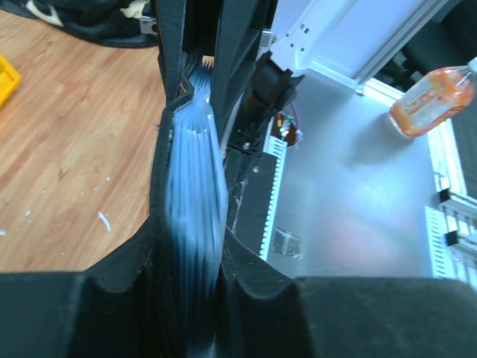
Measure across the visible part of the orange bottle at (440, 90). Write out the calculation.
Real span ≈ 10.7 cm
Edge pixels: (429, 73), (455, 113)
Span in pixels = √((455 - 429)² + (113 - 73)²) = 48 px
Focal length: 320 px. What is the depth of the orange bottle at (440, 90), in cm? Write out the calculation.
Depth = focal length × real span / span in pixels = 320 × 10.7 / 48 = 71.3 cm
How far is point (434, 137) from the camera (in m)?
0.828
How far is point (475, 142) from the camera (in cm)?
243.4
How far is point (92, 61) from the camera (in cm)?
62.2
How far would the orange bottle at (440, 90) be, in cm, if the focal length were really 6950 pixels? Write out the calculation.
Depth = focal length × real span / span in pixels = 6950 × 10.7 / 48 = 1549.3 cm
